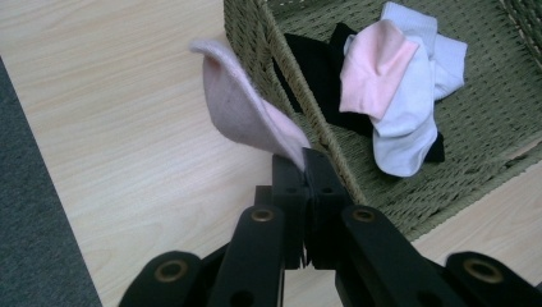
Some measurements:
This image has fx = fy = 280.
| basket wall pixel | x=288, y=77 |
